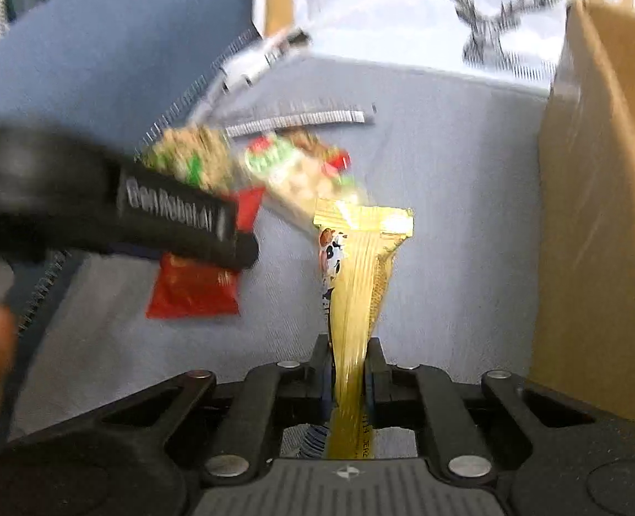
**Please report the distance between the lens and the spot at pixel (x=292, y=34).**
It's roughly 47 cm from the lens.

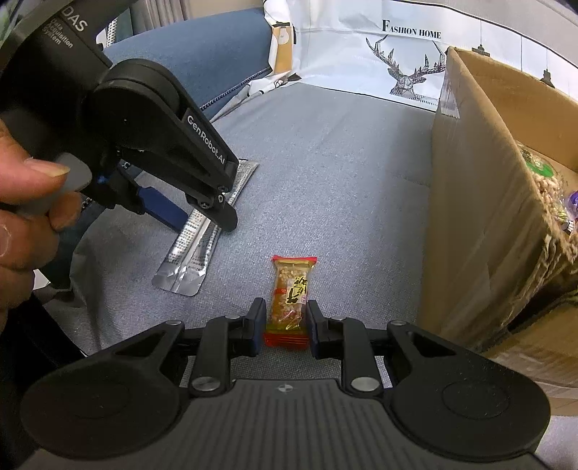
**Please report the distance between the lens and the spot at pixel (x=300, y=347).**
It's roughly 15 cm from the lens.

